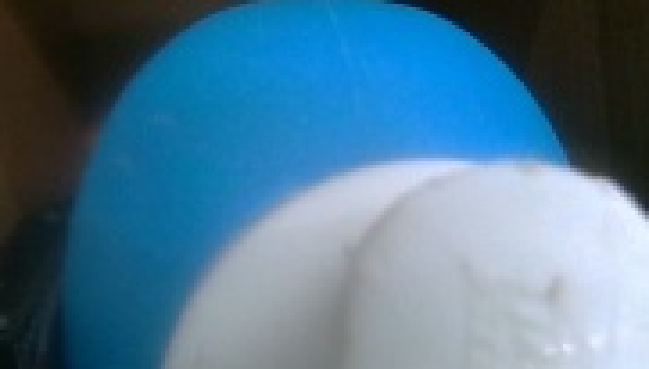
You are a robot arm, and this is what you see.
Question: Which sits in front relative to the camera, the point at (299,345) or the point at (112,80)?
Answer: The point at (299,345).

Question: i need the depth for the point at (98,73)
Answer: 0.229m.

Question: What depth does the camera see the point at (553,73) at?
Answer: 0.105m.

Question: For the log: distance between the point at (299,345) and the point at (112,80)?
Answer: 0.187m.

